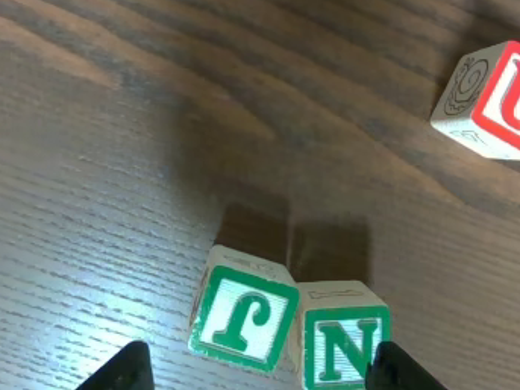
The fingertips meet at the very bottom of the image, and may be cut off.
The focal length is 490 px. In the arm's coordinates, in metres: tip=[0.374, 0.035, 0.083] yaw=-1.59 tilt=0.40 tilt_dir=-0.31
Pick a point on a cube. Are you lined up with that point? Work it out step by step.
Cube: at (244, 307)
Going straight down, the gripper lands at: (229, 289)
Offset right in the image ≈ 0.005 m
Offset up in the image ≈ -0.006 m
Image right, in the arm's axes = (cos(yaw), sin(yaw)) = (cos(-1.59), sin(-1.59)) = (-0.019, -1.000)
Image up, in the arm's axes = (-sin(yaw), cos(yaw)) = (1.000, -0.019)
Move = offset right × image right + offset up × image up = 0.005 × (-0.019, -1.000) + (-0.006) × (1.000, -0.019) = (-0.006, -0.005) m
Goal = tip + move = (0.374, 0.035) + (-0.006, -0.005) = (0.368, 0.030) m
Length of the move = √((-0.006)² + (-0.005)²) = 0.008 m
Lined up (within 0.02 m)? 0.008 < 0.02, so yes
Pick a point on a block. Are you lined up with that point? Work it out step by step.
Block: at (507, 99)
Going straight down, the gripper lands at: (229, 289)
Offset right in the image ≈ 0.090 m
Offset up in the image ≈ 0.062 m
Image right, in the arm's axes = (cos(yaw), sin(yaw)) = (cos(-1.59), sin(-1.59)) = (-0.019, -1.000)
Image up, in the arm's axes = (-sin(yaw), cos(yaw)) = (1.000, -0.019)
Move = offset right × image right + offset up × image up = 0.090 × (-0.019, -1.000) + 0.062 × (1.000, -0.019) = (0.060, -0.091) m
Goal = tip + move = (0.374, 0.035) + (0.060, -0.091) = (0.434, -0.056) m
Length of the move = √(0.060² + (-0.091)²) = 0.109 m
Lined up (within 0.02 m)? 0.109 ≥ 0.02, so no
